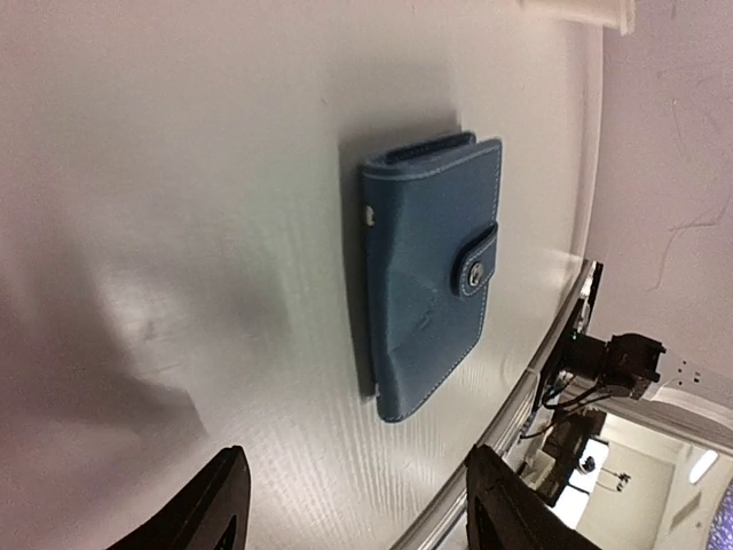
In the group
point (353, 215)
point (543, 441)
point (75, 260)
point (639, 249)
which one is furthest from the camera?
point (543, 441)

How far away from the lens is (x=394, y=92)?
0.125 m

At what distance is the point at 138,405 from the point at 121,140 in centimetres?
6.3

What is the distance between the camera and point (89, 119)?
60 mm

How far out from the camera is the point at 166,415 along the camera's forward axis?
9.1 cm

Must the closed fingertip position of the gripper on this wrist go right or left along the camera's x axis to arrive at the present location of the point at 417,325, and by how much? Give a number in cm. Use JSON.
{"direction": "right", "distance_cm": 2.3}

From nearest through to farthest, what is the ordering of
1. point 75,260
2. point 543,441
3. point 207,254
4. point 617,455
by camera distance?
point 75,260 → point 207,254 → point 543,441 → point 617,455

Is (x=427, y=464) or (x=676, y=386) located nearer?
(x=427, y=464)

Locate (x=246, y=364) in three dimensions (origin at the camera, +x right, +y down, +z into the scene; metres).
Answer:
(-0.031, 0.028, 0.108)

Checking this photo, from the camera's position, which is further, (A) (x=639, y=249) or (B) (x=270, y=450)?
(A) (x=639, y=249)

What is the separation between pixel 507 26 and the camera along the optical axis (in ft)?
0.579

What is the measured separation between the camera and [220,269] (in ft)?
0.309

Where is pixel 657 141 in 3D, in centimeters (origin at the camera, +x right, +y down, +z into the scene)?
(45.5, -19.0, 44.6)

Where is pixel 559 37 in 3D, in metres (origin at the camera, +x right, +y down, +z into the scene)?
(0.164, -0.186, 0.248)

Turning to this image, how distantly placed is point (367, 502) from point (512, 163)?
22.1 centimetres

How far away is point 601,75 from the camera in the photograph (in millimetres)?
437

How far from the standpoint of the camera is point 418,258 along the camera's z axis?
127 millimetres

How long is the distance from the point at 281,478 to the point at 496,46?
0.223 metres

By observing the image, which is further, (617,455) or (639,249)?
(617,455)

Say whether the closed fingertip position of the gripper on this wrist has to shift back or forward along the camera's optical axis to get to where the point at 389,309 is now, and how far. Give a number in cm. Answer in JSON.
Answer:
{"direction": "forward", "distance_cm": 3.1}

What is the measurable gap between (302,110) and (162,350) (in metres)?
0.072

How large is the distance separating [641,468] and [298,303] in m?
5.591

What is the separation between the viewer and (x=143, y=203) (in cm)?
7.5

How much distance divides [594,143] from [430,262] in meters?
0.483

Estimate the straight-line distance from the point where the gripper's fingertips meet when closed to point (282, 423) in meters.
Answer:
0.042

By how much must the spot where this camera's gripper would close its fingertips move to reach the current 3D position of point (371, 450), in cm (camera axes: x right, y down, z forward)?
(0.8, 4.0, 9.0)

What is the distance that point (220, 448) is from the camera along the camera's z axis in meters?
0.108
